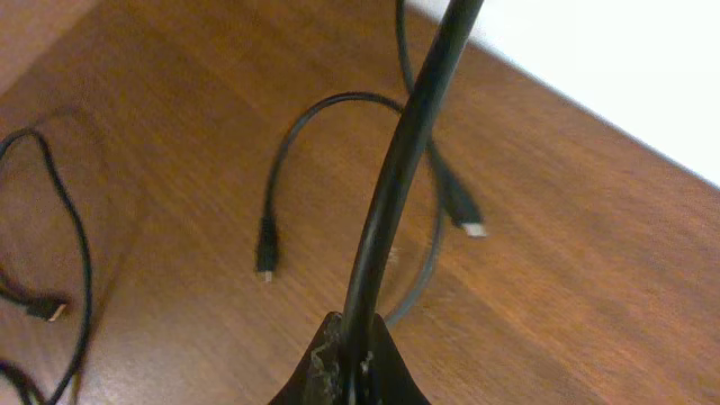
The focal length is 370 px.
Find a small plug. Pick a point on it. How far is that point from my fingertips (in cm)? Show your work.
Where the fingertips would meet: at (357, 332), depth ≈ 9.5 cm
Small plug: at (268, 252), depth ≈ 26.4 cm
Ahead = object depth − fingertip depth = 26.4 − 9.5 = 16.9 cm
Right of the fingertips ≈ -6.6 cm
Down from the fingertips ≈ 0.2 cm
Straight-line distance = √(ahead² + right² + down²) = √(16.9² + (-6.6)² + 0.2²) = 18.1 cm
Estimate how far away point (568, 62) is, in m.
0.23
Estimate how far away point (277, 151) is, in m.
0.29
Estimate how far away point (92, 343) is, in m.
0.27
